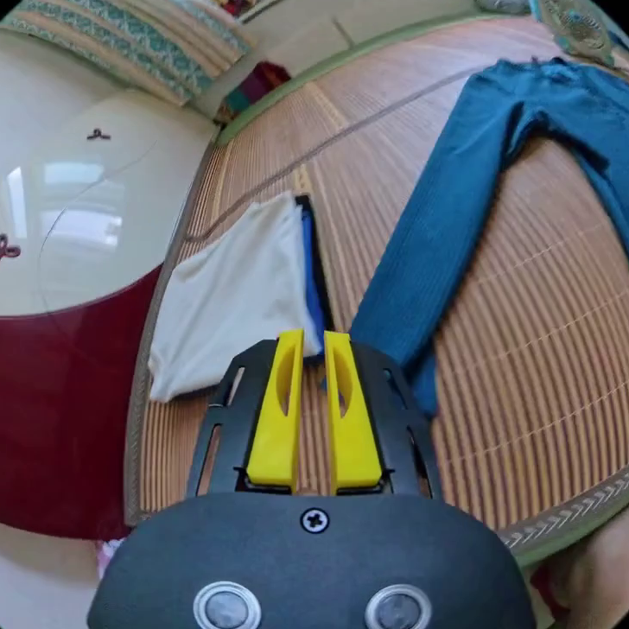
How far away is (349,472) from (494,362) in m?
0.18

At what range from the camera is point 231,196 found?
1.981 ft

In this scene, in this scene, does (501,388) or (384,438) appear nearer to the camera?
(384,438)

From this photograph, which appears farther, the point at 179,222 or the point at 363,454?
the point at 179,222

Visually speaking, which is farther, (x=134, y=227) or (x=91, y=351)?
(x=134, y=227)

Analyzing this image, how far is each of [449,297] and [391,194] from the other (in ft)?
0.57

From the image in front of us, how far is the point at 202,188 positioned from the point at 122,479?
2.855 feet

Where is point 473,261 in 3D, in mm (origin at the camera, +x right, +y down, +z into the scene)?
(159, -55, 212)

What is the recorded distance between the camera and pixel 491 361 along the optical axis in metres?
0.17

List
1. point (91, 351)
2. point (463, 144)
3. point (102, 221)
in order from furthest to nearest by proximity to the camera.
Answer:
point (102, 221) > point (91, 351) > point (463, 144)

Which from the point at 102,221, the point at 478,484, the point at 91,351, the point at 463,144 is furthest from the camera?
the point at 102,221

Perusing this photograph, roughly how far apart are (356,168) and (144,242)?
543 mm

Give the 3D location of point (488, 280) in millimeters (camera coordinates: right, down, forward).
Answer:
(166, -35, 198)

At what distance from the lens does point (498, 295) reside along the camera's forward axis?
0.19 metres

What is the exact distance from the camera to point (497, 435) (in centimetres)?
15.0

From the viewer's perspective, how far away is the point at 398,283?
0.25 m

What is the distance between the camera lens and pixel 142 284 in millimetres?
487

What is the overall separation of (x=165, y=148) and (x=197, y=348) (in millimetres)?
883

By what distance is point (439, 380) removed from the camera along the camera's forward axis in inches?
7.65

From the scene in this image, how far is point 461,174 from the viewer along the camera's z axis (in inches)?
9.56

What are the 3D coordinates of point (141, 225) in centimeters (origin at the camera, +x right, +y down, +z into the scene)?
(-46.7, -25.0, 53.9)

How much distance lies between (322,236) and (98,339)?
47.0 centimetres

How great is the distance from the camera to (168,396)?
337 mm
